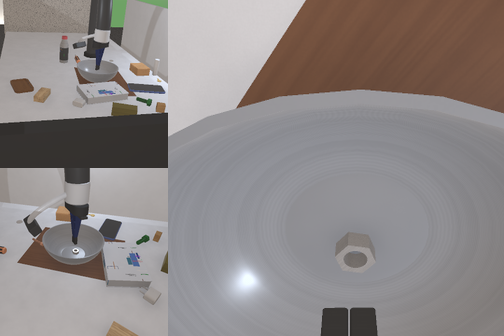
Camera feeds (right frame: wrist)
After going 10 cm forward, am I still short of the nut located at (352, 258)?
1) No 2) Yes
1
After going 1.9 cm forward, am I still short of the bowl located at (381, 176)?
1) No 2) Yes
2
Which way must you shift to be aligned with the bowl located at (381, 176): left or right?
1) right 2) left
1
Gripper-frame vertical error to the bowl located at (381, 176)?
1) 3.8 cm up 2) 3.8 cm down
1
